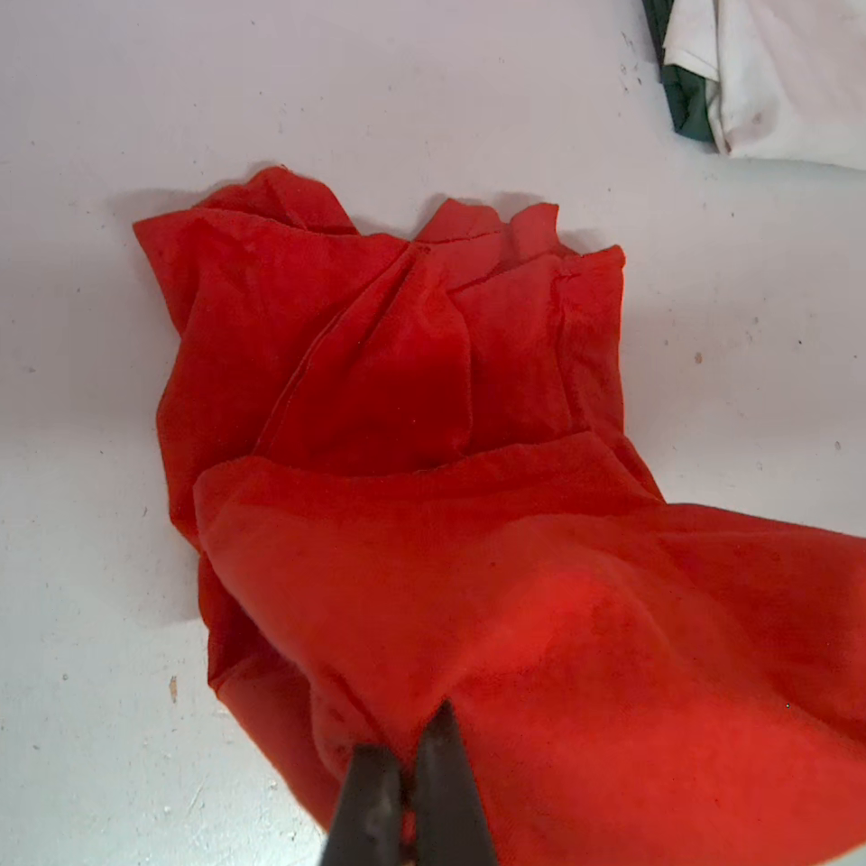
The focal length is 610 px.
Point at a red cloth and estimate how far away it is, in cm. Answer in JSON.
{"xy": [342, 336], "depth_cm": 29.6}
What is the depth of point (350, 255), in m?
0.30
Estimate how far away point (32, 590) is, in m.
0.25
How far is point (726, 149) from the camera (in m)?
0.43
